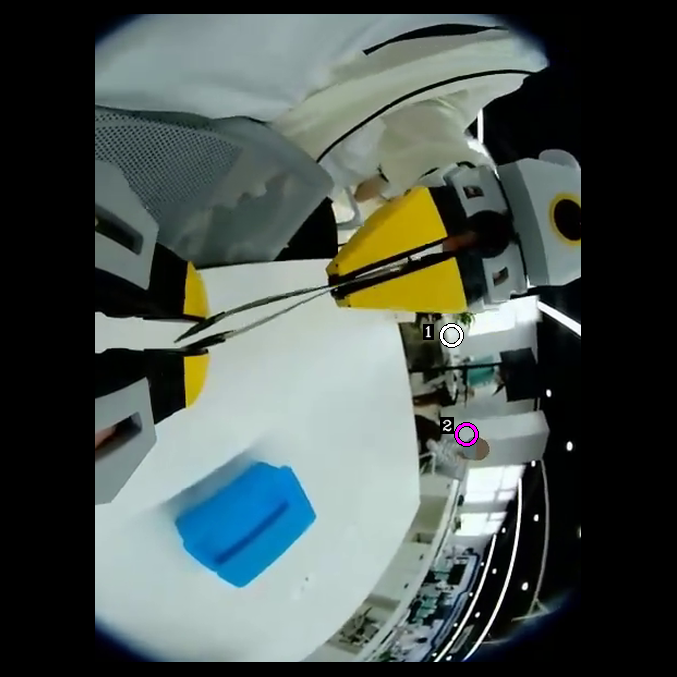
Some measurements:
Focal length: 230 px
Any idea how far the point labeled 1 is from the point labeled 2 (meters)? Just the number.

2.29

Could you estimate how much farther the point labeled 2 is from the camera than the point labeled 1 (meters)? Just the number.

1.08

